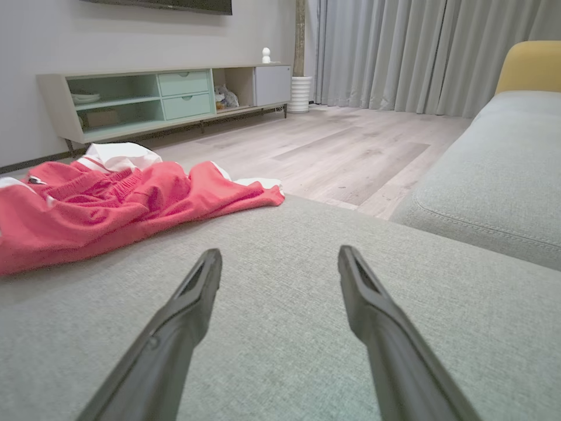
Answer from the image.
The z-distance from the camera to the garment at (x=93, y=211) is 24.1 cm.
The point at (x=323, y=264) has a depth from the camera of 24.0 cm.
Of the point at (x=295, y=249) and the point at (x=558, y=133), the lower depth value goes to the point at (x=295, y=249).
